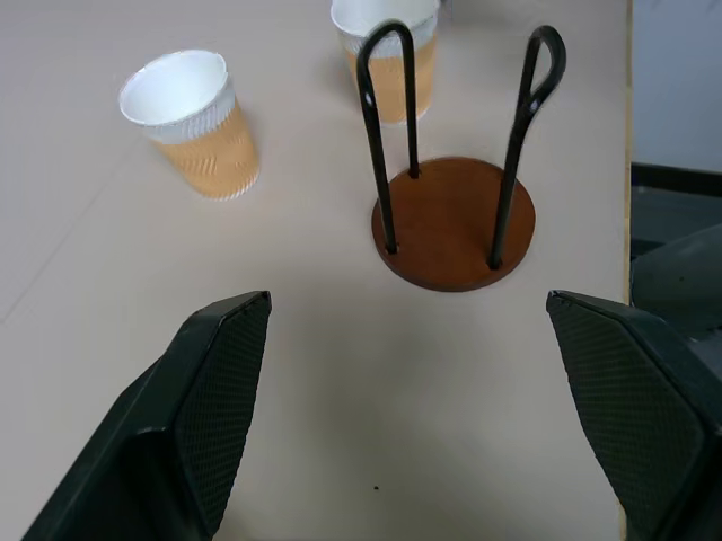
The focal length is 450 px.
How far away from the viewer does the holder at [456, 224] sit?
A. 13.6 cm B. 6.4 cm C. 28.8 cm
C
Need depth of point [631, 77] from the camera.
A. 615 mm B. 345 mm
B
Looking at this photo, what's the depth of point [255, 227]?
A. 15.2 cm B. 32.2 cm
B
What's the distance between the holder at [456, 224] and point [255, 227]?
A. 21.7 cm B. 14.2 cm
B
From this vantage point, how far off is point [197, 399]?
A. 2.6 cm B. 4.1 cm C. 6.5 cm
C
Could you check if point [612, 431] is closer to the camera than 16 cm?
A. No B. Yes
B
